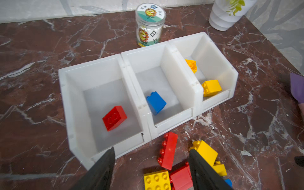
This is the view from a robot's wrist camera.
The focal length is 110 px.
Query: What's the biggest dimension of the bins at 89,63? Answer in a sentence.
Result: Based on the photo, the length of the bins at 89,63 is estimated at 36.3 centimeters.
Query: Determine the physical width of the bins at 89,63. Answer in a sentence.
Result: The real-world width of the bins at 89,63 is close to 18.4 centimeters.
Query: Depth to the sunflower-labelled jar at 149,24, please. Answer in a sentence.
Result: The photo places the sunflower-labelled jar at 149,24 at a depth of 28.3 centimeters.
